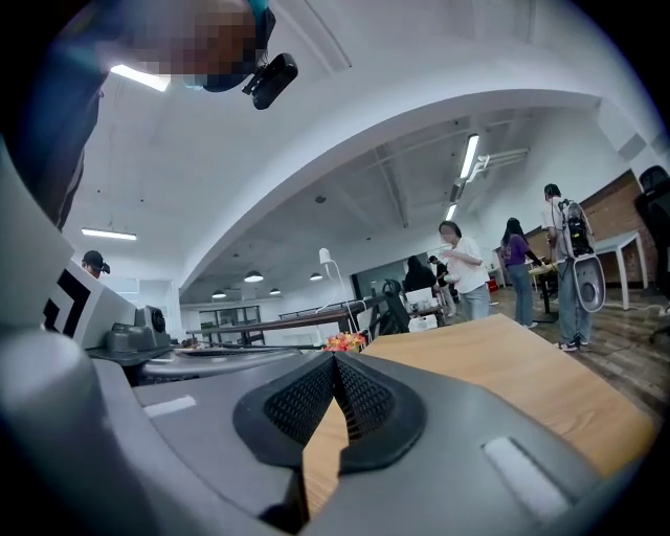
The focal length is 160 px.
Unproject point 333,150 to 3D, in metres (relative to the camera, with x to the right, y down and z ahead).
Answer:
(-0.011, -0.943, 1.067)

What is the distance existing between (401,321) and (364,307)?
346mm

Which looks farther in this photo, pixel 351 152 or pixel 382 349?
pixel 351 152

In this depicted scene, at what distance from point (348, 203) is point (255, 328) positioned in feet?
11.30

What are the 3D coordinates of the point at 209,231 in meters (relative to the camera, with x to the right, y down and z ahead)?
(-2.060, -0.636, 2.180)

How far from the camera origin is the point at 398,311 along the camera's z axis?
1.32m

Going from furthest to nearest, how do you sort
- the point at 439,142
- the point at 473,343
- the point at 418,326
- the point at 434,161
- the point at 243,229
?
the point at 434,161
the point at 439,142
the point at 243,229
the point at 418,326
the point at 473,343

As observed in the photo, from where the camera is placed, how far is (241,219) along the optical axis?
1635mm

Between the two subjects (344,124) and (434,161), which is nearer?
(344,124)

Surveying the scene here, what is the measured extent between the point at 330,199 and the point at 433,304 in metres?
3.04

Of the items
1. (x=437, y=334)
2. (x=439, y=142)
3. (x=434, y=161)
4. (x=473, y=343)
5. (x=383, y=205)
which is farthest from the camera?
(x=383, y=205)

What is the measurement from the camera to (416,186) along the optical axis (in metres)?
3.58

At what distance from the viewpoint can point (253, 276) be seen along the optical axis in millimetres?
4229

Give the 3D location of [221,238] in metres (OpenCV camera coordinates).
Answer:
(-1.552, -0.442, 1.878)

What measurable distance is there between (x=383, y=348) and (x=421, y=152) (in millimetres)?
3553

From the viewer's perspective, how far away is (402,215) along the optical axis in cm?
475.6

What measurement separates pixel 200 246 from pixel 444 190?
610.7 centimetres

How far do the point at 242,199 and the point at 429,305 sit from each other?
254.1 cm

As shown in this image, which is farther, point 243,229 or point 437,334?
point 243,229

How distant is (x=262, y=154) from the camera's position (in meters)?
1.59

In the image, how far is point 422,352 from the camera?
60.3 cm

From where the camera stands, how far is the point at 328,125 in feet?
3.66

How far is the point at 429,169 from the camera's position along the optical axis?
2961 millimetres
